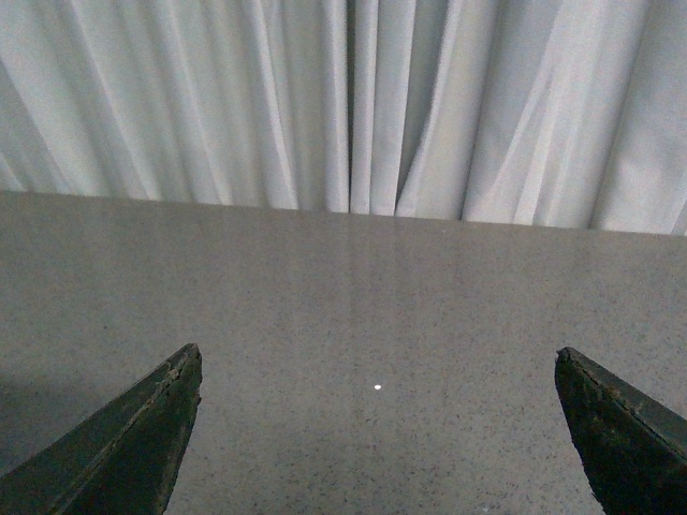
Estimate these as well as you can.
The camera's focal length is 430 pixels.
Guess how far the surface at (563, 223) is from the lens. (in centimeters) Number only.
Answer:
61.9
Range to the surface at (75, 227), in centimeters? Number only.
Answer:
66.8
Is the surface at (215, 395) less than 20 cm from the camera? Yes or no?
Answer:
No
